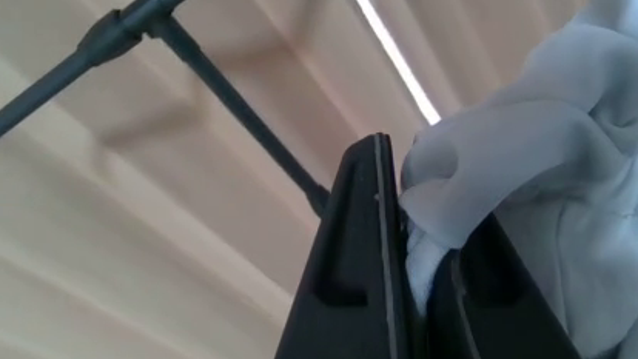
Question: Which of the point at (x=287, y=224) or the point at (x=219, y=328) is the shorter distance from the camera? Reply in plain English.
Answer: The point at (x=287, y=224) is closest.

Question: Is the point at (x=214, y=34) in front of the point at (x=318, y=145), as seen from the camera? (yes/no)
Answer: Yes

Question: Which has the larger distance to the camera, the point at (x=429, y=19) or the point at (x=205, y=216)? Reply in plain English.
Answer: Farther: the point at (x=205, y=216)

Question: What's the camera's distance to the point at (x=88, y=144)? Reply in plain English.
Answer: Depth: 72.5cm.

